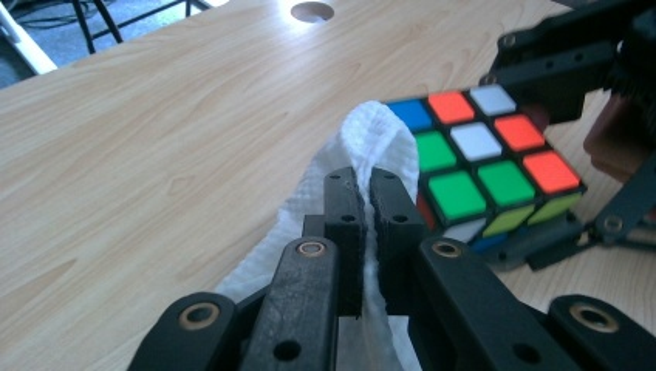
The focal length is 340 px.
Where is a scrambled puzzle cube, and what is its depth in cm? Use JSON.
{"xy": [500, 183], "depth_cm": 10.9}
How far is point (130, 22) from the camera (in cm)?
130.0
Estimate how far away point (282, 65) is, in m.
0.32
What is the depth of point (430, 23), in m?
0.38
